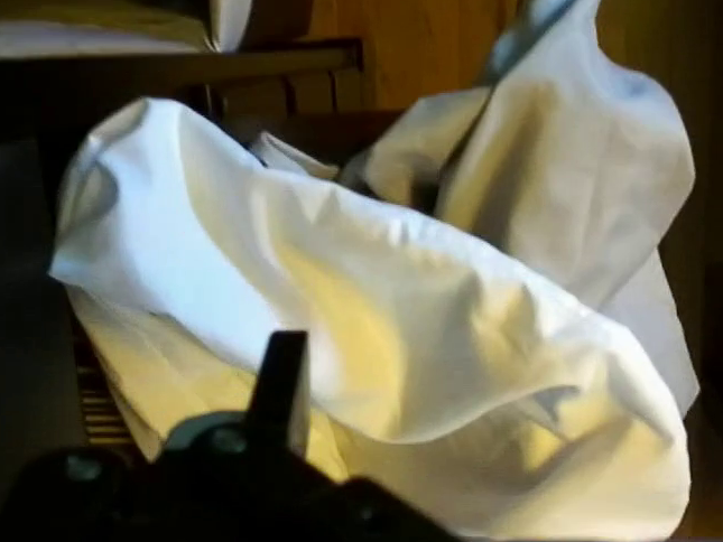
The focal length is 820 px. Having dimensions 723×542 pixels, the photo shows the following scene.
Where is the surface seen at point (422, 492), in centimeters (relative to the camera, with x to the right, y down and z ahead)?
(3.1, 11.5, 42.4)

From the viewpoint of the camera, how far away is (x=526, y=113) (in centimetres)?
34.3

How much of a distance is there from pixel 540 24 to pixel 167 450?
301mm

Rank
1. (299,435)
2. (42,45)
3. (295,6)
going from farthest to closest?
(295,6)
(42,45)
(299,435)

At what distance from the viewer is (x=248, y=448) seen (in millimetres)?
114

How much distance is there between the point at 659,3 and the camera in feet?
4.098

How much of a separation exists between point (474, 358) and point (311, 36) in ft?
3.519

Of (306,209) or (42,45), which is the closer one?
(306,209)

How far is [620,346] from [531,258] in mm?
52

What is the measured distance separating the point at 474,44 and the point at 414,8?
0.111 metres

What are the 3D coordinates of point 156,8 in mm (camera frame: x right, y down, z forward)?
(-230, -295, 929)

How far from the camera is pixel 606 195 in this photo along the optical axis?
1.159 feet

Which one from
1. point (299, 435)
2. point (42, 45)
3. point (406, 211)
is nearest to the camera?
point (299, 435)

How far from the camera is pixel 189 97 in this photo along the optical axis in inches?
22.60

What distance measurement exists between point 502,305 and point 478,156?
0.066 m

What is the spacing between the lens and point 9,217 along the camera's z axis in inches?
13.87

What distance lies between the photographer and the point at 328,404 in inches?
15.01

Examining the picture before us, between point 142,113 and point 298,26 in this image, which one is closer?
point 142,113

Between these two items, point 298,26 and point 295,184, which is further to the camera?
point 298,26

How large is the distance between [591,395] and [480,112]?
0.129m

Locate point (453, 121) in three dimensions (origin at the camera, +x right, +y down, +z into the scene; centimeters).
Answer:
(3.9, -6.4, 35.3)

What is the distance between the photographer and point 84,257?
35.4cm

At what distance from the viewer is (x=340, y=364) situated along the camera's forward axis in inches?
14.95
